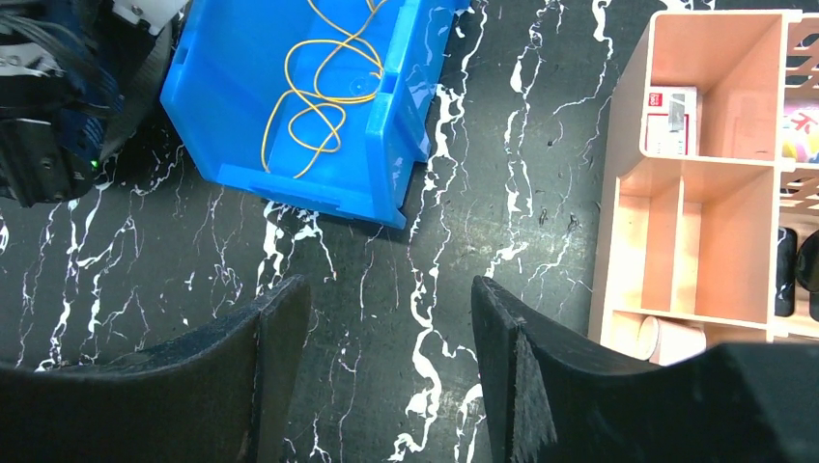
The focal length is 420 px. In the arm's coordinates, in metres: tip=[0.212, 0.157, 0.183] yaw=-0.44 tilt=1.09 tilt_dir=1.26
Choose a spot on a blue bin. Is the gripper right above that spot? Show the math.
Blue bin: pixel (226, 84)
Where the gripper would land: (453, 302)
Gap right in the picture ≈ -0.145 m
Gap up in the picture ≈ 0.153 m
Picture right, in the arm's axes = (cos(yaw), sin(yaw)) = (cos(-0.44), sin(-0.44)) = (0.905, -0.426)
Picture up, in the arm's axes = (-sin(yaw), cos(yaw)) = (0.426, 0.905)
Move = gap right × picture right + gap up × picture up = -0.145 × (0.905, -0.426) + 0.153 × (0.426, 0.905) = (-0.066, 0.200) m
Target = tip + move = (0.212, 0.157) + (-0.066, 0.200) = (0.146, 0.357) m
Distance to move = √((-0.066)² + 0.200²) = 0.211 m
Lined up (within 0.02 m)? 0.211 ≥ 0.02, so no
